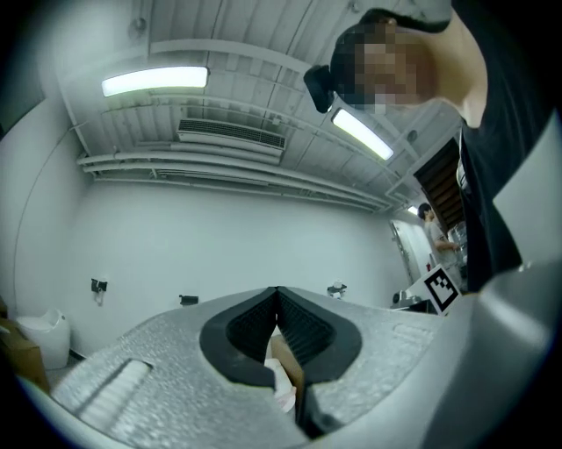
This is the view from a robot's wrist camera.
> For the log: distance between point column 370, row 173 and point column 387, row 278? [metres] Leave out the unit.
2.16
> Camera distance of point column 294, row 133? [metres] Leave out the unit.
1.58
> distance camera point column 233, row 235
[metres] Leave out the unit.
1.58
